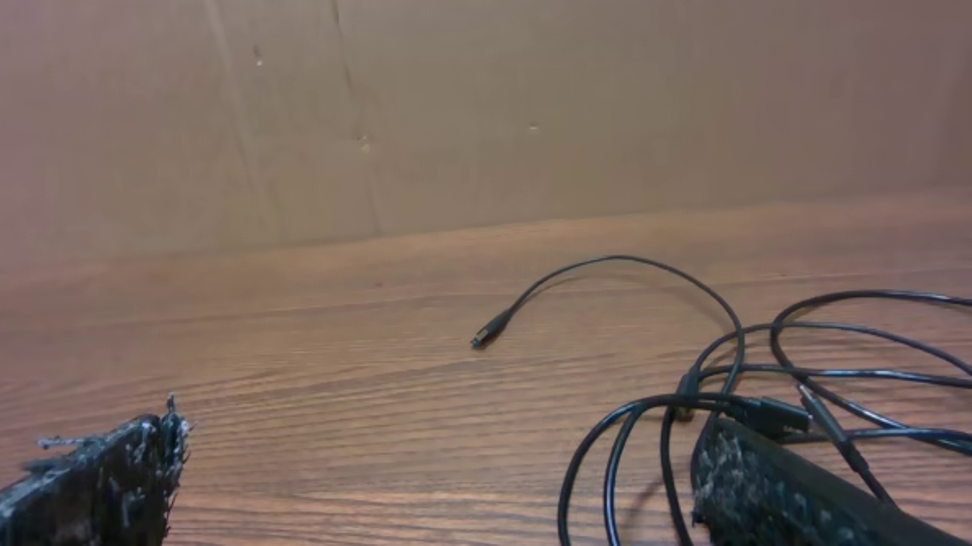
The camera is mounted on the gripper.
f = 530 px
Prompt: Which way to the plug at pixel [485, 337] from the tool tip, left or right?
Response: right

Prompt: What distance along the pointing axis separates the jaws from the plug at pixel [485, 337]? Answer in cm. Just the number.
Response: 28.7

